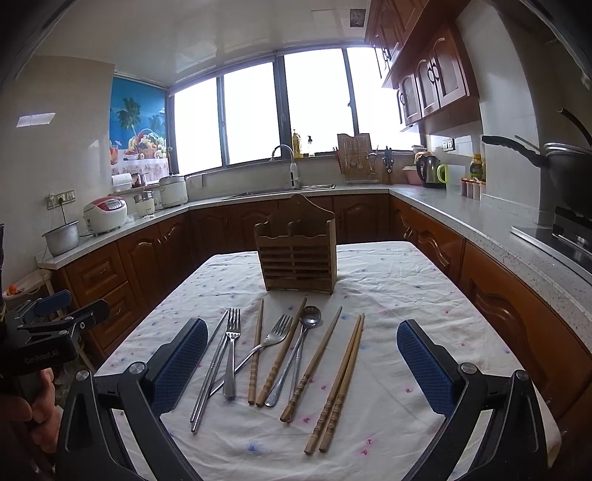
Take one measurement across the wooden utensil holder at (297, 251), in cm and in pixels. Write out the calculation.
True size ≈ 19.6 cm
Edge pixels: (293, 193), (296, 290)
Size in the image = √((296 - 293)² + (290 - 193)²) = 97 px
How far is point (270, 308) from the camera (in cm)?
40.2
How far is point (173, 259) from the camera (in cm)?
139.8
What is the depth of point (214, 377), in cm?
25.1
